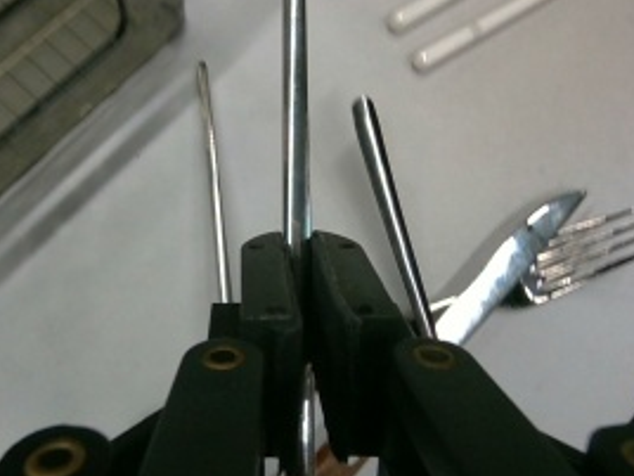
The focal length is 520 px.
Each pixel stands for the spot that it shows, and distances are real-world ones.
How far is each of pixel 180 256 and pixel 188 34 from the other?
9.6 centimetres

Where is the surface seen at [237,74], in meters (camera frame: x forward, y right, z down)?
(0.214, -0.034, -0.069)

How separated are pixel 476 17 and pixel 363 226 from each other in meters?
0.11

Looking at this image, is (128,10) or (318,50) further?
(318,50)

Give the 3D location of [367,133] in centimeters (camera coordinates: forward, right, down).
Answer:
(19.8, 1.9, -3.9)

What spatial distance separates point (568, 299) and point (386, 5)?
14.8cm

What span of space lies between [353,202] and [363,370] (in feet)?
0.49

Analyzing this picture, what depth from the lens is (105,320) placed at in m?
0.18

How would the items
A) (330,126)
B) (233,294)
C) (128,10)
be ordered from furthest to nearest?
1. (330,126)
2. (233,294)
3. (128,10)

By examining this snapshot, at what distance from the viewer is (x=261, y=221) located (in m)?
0.20

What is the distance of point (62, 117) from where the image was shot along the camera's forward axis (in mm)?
179

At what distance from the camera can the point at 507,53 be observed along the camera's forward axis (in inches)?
9.51

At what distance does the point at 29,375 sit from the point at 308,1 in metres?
0.19

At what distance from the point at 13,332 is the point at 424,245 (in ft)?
0.53

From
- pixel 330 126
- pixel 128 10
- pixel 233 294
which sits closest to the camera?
pixel 128 10

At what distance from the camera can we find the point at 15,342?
175 millimetres

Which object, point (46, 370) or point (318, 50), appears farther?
point (318, 50)

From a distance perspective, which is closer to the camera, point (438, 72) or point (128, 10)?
point (128, 10)

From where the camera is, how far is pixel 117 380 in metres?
0.18

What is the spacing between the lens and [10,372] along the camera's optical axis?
0.17 m

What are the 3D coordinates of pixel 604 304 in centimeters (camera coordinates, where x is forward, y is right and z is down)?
(22.4, 11.7, 2.7)

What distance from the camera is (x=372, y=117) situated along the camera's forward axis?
0.658ft

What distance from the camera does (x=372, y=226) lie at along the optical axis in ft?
0.69
